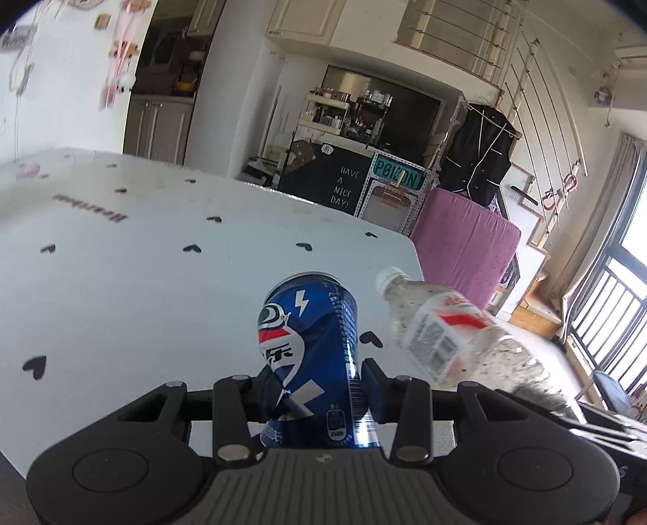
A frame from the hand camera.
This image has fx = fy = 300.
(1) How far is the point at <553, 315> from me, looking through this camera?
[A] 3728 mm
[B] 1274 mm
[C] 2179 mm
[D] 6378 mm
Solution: C
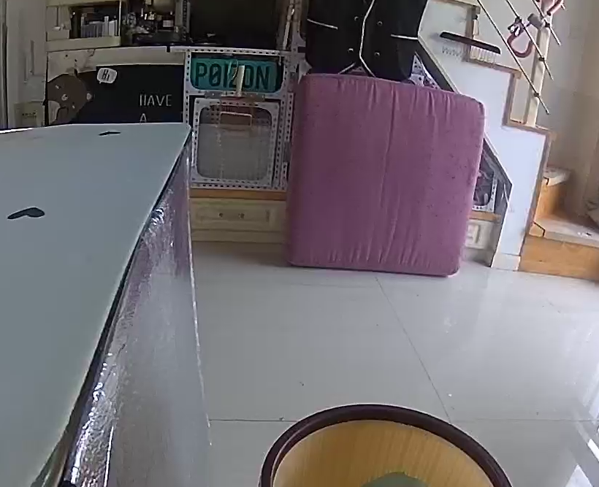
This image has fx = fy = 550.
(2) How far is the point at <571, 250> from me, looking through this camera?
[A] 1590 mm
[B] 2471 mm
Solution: B
